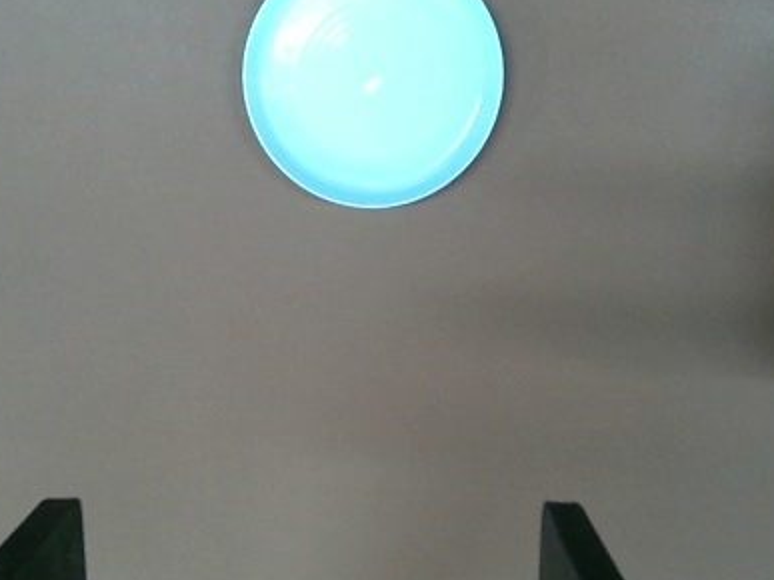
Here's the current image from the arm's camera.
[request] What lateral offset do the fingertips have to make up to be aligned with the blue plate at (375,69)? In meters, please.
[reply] 0.020 m right
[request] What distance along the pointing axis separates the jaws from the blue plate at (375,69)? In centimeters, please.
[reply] approx. 41.0 cm
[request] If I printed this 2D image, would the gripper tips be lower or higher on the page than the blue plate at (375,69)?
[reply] lower
